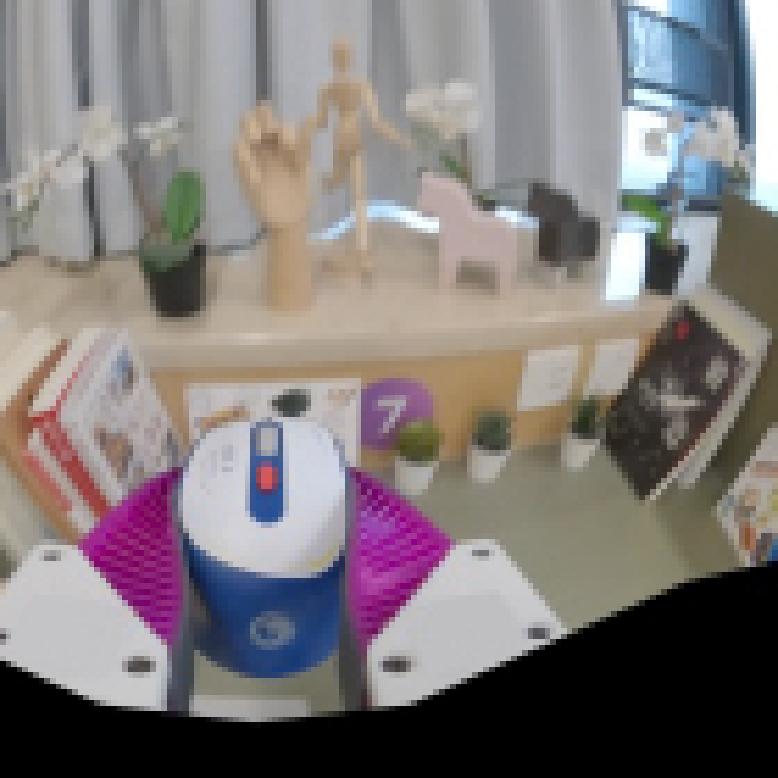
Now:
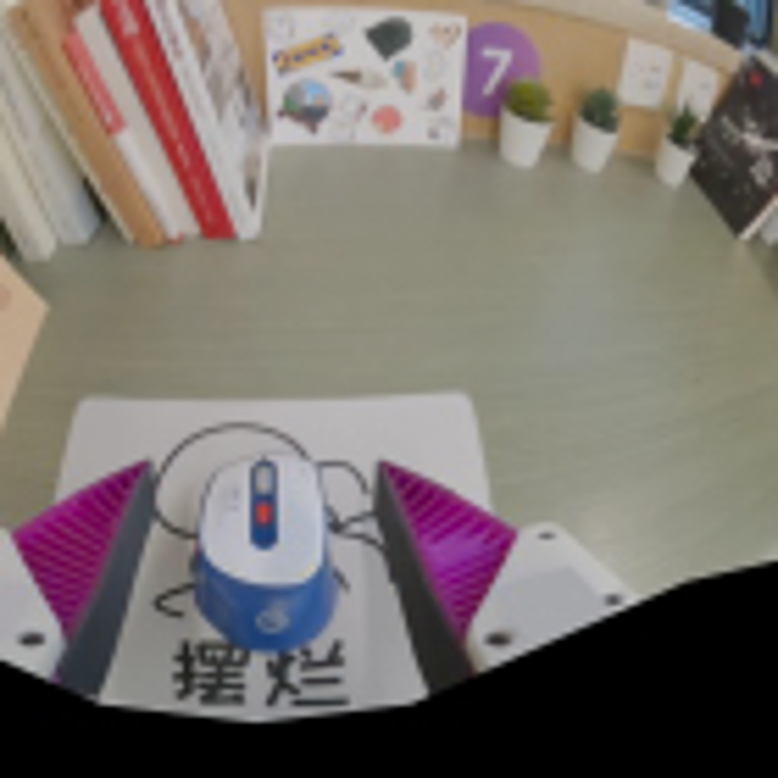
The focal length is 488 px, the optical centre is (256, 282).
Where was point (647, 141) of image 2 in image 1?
[553, 430]
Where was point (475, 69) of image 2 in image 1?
[370, 419]
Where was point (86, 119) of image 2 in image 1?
[45, 500]
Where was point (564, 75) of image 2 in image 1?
[460, 401]
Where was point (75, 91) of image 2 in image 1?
[34, 484]
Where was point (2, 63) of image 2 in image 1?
out of view
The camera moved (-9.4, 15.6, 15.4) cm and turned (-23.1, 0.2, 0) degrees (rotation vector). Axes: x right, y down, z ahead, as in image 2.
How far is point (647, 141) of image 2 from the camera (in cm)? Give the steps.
Same point in image 1: (553, 430)
Lens distortion: too large to triangulate
Depth ≈ 47.0 cm
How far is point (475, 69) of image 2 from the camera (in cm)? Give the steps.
Same point in image 1: (370, 419)
Lens distortion: too large to triangulate
Depth ≈ 44.8 cm
